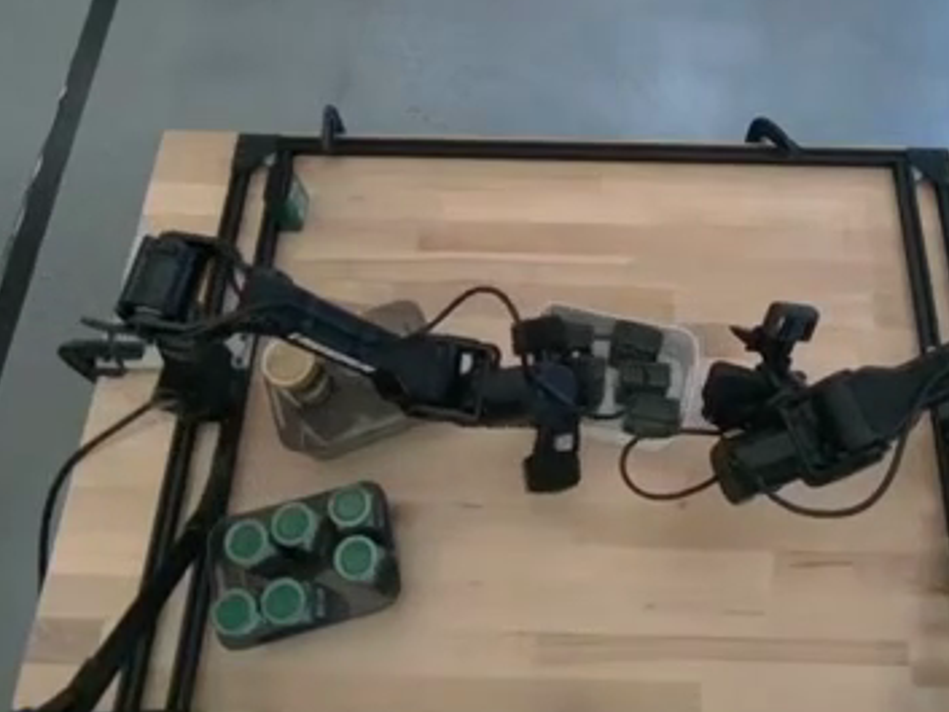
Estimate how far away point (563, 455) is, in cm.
91.3
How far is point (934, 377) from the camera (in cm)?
70.5
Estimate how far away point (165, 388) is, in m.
0.900
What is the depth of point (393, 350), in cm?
78.7
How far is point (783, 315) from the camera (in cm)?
84.5
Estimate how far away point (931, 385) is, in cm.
70.5
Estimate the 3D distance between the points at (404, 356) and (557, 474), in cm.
22.6
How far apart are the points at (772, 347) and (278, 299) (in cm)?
47.9
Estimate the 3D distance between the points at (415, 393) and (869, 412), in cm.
40.1
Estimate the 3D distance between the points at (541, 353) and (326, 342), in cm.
28.6
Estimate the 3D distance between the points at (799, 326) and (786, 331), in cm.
1.5
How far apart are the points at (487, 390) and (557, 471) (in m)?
0.148
